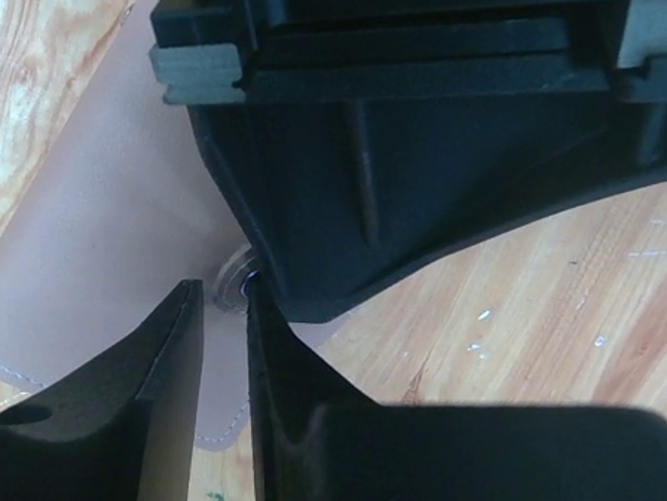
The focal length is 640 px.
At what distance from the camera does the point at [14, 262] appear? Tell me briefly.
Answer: Somewhere near 152 millimeters.
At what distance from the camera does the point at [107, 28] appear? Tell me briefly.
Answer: Somewhere near 135 millimeters.
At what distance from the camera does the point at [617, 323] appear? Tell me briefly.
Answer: Somewhere near 205 millimeters.
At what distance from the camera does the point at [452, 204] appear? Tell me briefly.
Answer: Somewhere near 116 millimeters.
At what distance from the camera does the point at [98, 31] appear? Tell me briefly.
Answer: Somewhere near 134 millimeters.
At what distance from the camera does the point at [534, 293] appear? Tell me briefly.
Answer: Somewhere near 193 millimeters.
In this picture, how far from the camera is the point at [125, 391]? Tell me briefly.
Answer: I'd say 81 millimeters.
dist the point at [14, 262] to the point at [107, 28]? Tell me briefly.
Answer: My estimate is 63 millimeters.
